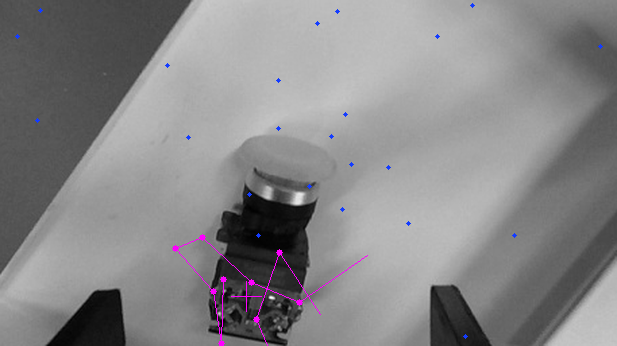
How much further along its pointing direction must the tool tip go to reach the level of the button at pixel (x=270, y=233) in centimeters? Looking down the gripper's axis, the fingertips are behind the button at pixel (x=270, y=233) by 4.0 cm.
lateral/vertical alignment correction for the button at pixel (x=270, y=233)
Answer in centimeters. The horizontal and vertical correction to target the button at pixel (x=270, y=233) is 0.5 cm left and 0.6 cm up.
